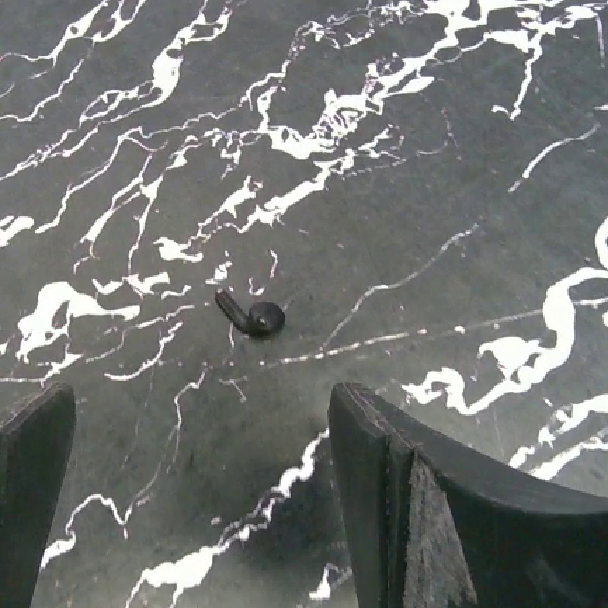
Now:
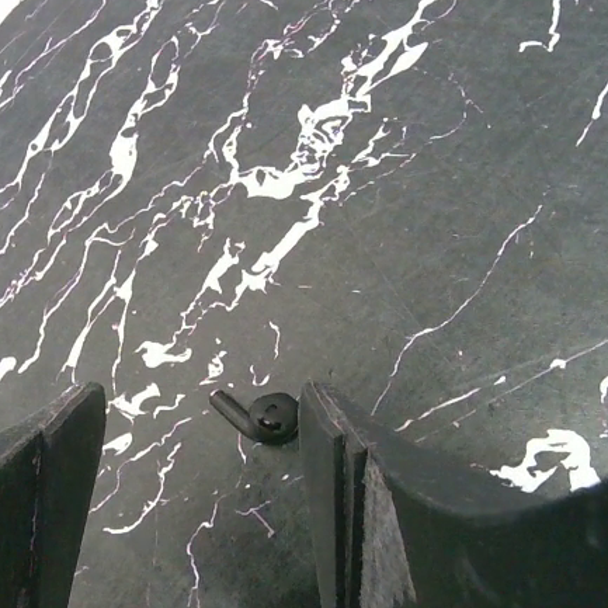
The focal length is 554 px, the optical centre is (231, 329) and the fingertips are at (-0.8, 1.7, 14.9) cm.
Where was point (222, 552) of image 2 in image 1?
[203, 406]
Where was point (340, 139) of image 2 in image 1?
[353, 128]
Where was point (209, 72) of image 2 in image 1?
[258, 28]
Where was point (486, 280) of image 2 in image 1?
[430, 263]
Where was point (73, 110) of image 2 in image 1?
[121, 10]
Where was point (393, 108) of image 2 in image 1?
[398, 119]
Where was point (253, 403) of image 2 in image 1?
[252, 306]
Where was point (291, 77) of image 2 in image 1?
[325, 62]
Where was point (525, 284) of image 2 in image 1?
[453, 273]
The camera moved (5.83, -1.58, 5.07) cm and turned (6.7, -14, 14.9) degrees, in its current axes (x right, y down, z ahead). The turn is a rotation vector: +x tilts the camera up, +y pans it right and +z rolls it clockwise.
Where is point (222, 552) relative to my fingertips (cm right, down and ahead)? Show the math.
Match in image 1: (203, 406)
Lens distortion: small
With the camera's turn undone = (203, 406) rotated by (-6.7, 14, -14.9) degrees = (370, 462)
Shift in x = 370 − 222 = 148 px
Pixels from centre = 370 − 231 = 139 px
Depth = (focal length × move right − pixels from centre × move ahead) / shift = (554 × 5.83 − 139 × 5.07) / 148 = (3229.82 − 704.73) / 148 = 2525.09 / 148 = 17.1 cm
Right of the camera = (x − centre x) × depth / focal length = (222 − 231) × 17.1 / 554 = -0.3 cm
Down from the camera = (y − centre y) × depth / focal length = (552 − 329) × 17.1 / 554 = 6.9 cm
From the fingertips = (right, down, depth) − fingertips = (-0.3, 6.9, 17.1) − (-0.8, 1.7, 14.9) = (0.5, 5.2, 2.2) cm
Between the fingers? no
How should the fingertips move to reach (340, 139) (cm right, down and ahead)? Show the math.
Match in image 1: (353, 128)
Lens distortion: small
With the camera's turn undone = (353, 128) rotated by (-6.7, 14, -14.9) degrees = (445, 143)
Shift in x = 445 − 340 = 105 px
Pixels from centre = 445 − 231 = 214 px
Depth = (focal length × move right − pixels from centre × move ahead) / shift = (554 × 5.83 − 214 × 5.07) / 105 = (3229.82 − 1084.98) / 105 = 2144.84 / 105 = 20.4 cm
Right of the camera = (x − centre x) × depth / focal length = (340 − 231) × 20.4 / 554 = 4.0 cm
Down from the camera = (y − centre y) × depth / focal length = (139 − 329) × 20.4 / 554 = -7.0 cm
From the fingertips = (right, down, depth) − fingertips = (4.0, -7.0, 20.4) − (-0.8, 1.7, 14.9) = (4.8, -8.7, 5.5) cm
Between the fingers? no
